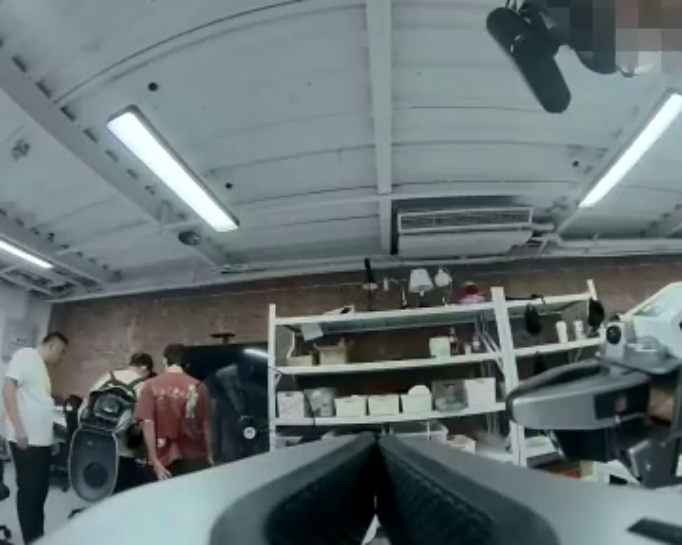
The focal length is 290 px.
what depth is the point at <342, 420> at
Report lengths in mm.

2106 millimetres

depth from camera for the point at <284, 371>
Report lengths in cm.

236.3 centimetres

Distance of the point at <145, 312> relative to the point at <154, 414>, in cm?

238.5 centimetres

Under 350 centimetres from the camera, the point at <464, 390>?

yep

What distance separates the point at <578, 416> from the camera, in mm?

151 millimetres

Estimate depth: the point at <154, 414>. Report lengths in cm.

157.5 centimetres

